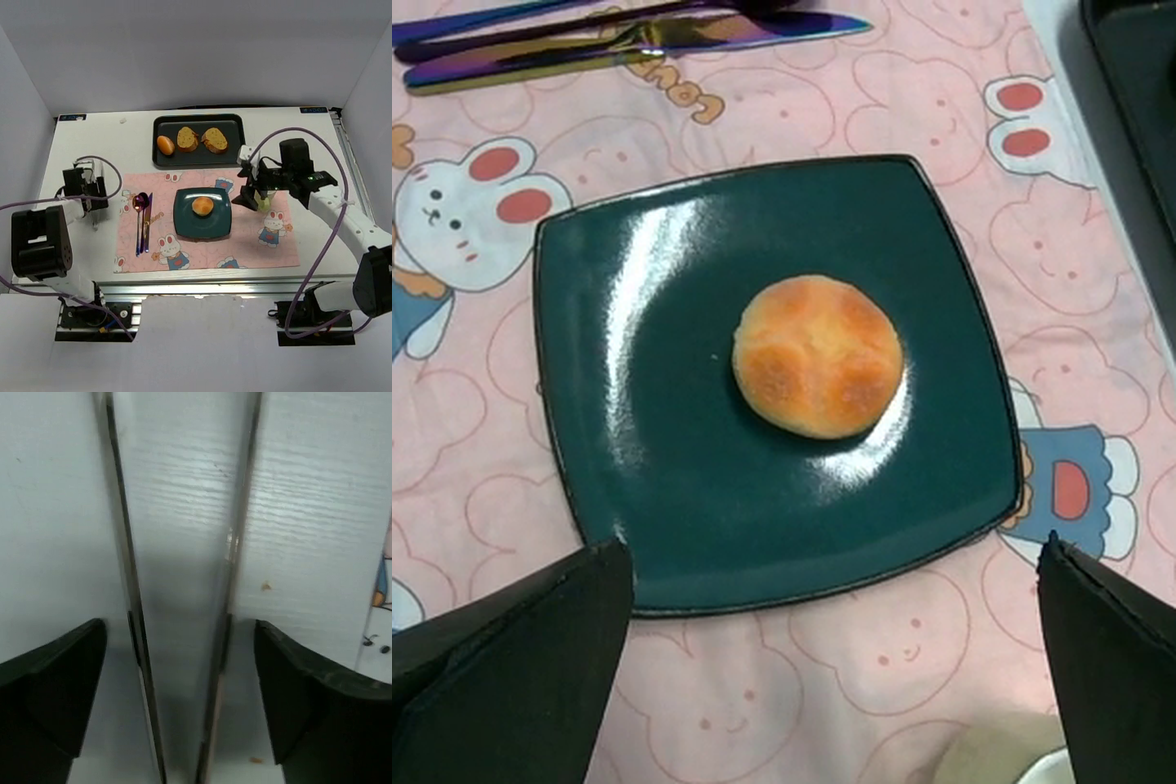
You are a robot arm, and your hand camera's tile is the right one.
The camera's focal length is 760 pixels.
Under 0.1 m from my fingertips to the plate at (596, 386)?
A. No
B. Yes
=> A
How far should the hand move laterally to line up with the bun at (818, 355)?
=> left: 0.013 m
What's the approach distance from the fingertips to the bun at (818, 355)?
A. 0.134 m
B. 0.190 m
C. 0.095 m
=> A
